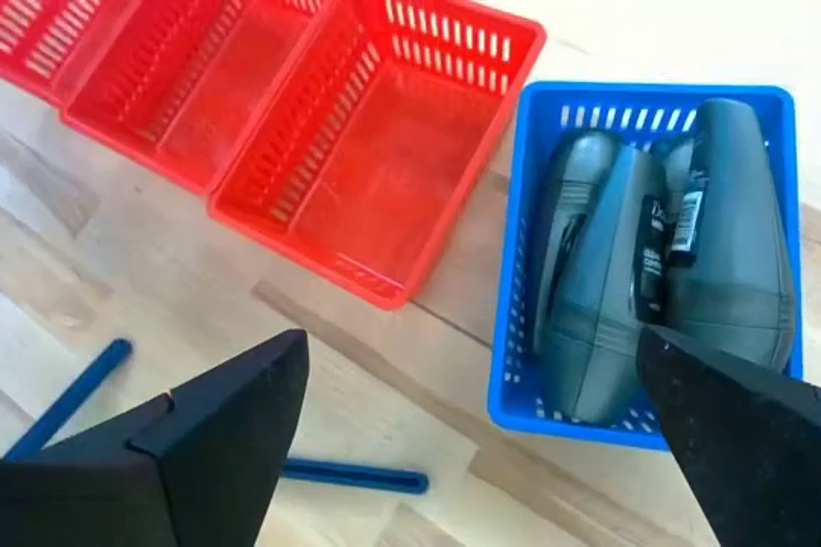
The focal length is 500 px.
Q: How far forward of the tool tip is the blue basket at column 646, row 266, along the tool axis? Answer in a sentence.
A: The forward distance from the fingertips along the gripper's axis to the blue basket at column 646, row 266 is 83 millimeters.
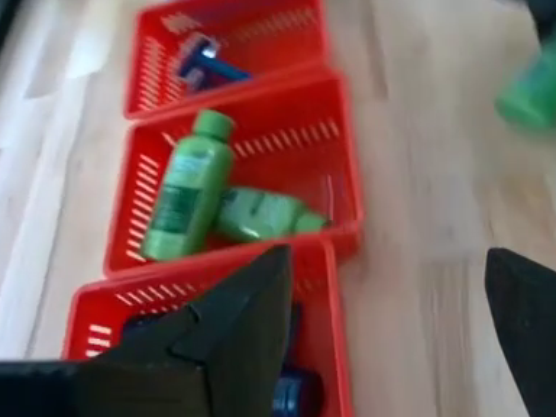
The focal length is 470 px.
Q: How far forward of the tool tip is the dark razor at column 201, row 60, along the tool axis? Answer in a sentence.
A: The forward distance from the fingertips along the gripper's axis to the dark razor at column 201, row 60 is 301 millimeters.
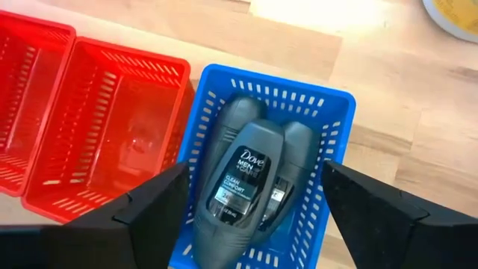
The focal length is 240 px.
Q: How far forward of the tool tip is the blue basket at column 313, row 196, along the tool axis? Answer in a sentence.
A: The forward distance from the fingertips along the gripper's axis to the blue basket at column 313, row 196 is 59 millimeters.
